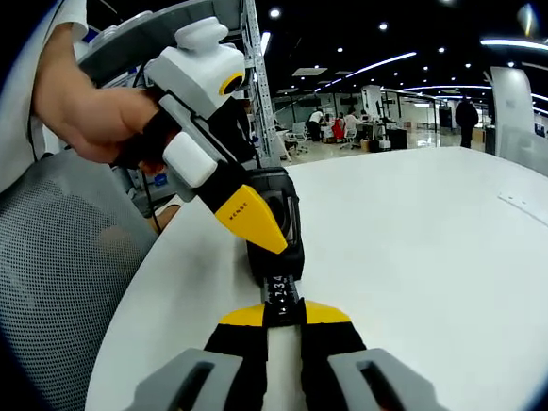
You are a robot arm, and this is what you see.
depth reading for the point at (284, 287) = 13 cm
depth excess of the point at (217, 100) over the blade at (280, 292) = 3 cm
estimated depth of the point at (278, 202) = 15 cm
